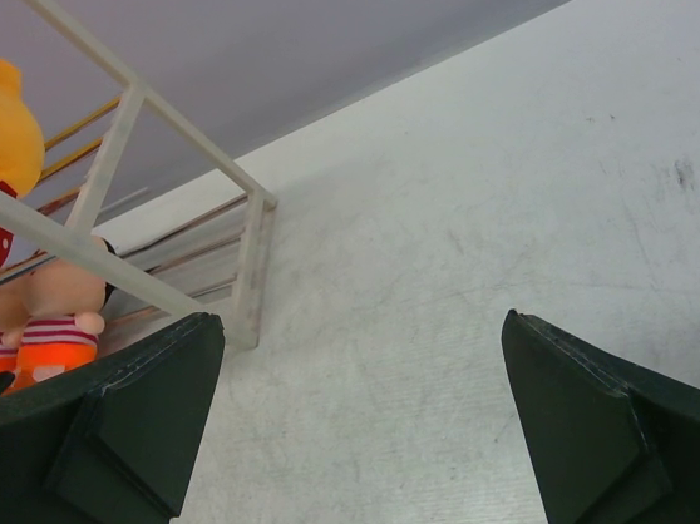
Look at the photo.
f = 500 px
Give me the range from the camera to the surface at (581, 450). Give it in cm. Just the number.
9.7

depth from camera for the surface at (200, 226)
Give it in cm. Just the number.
61.3

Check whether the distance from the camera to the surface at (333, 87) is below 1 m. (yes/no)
Yes

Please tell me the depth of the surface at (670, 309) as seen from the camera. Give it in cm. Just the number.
29.4

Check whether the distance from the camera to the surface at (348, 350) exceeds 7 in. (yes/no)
Yes

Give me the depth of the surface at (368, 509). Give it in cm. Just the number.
33.5

